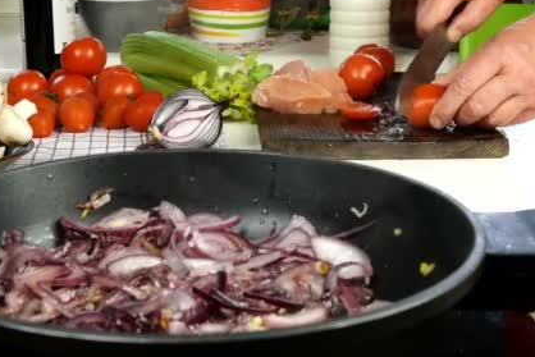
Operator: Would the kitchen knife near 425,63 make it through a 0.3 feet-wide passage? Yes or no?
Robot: Yes.
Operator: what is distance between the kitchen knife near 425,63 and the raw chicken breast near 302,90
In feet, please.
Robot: 0.5 feet.
